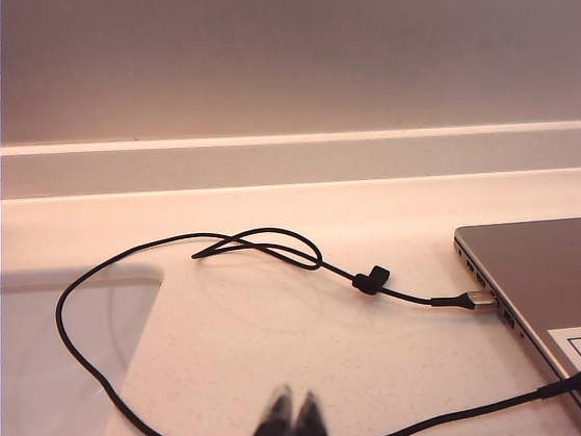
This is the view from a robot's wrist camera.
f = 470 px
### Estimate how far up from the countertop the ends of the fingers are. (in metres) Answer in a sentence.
I'd estimate 0.117 metres.

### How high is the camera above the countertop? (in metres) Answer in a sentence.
The camera is at 0.193 metres.

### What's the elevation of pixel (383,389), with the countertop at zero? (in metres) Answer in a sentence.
Its height is 0.000 metres.

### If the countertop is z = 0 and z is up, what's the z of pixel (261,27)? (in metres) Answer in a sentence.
Its height is 0.161 metres.

